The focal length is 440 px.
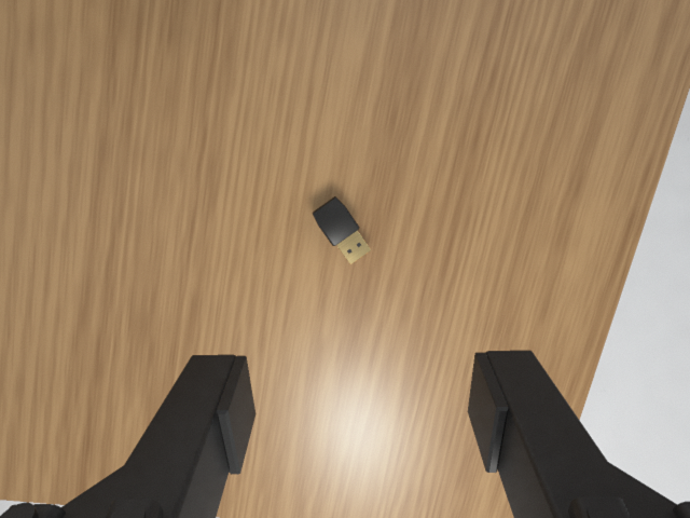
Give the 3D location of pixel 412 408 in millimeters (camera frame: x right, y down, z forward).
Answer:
(36, 79, 234)

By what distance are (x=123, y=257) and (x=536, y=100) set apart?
0.670 ft

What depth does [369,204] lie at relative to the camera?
8.17 inches

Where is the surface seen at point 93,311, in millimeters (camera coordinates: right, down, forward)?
(-117, 24, 205)

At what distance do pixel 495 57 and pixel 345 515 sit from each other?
24.7 cm

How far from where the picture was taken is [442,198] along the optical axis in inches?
8.29

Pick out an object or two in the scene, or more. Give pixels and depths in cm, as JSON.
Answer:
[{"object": "plug", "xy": [341, 229], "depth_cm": 20.1}]

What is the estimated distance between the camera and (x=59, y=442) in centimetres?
21.7

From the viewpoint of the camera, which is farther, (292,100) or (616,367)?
(616,367)

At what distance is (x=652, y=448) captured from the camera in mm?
258

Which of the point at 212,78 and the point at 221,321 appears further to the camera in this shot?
the point at 221,321

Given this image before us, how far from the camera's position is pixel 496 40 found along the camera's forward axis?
19.7 centimetres

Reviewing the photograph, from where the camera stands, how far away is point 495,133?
206 millimetres

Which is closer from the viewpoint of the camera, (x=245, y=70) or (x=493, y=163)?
(x=245, y=70)

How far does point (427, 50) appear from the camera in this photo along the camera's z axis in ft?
0.64

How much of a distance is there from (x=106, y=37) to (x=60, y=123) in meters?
0.04

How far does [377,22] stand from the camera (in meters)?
0.19

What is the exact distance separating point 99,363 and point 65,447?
1.93 inches
